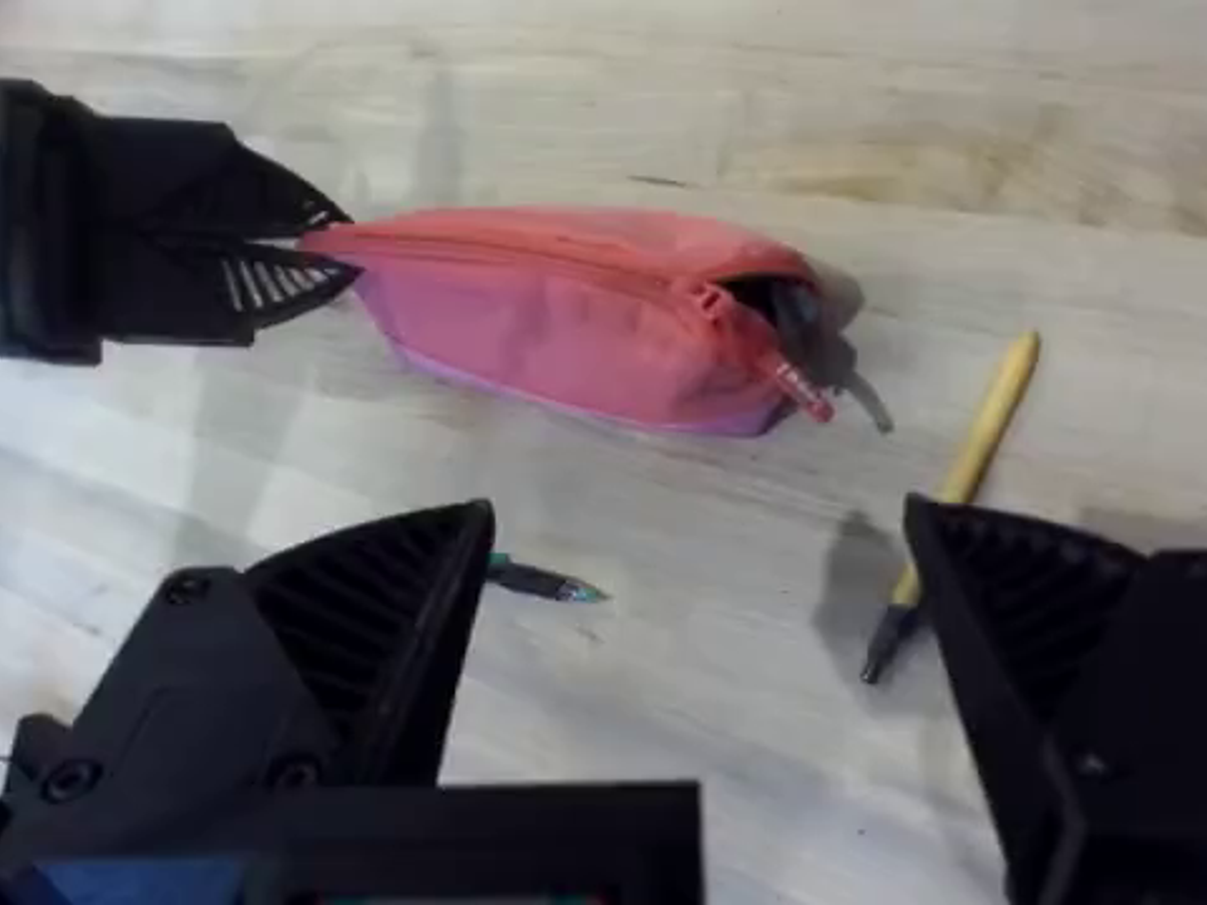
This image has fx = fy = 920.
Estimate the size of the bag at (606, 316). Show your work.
Physical size ≈ 19.2 cm
Edges: (364, 298), (810, 332)
Size in pixels = √((810 − 364)² + (332 − 298)²) = 447 px
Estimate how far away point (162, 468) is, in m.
0.56
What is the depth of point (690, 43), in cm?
42.8
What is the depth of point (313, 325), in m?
0.51
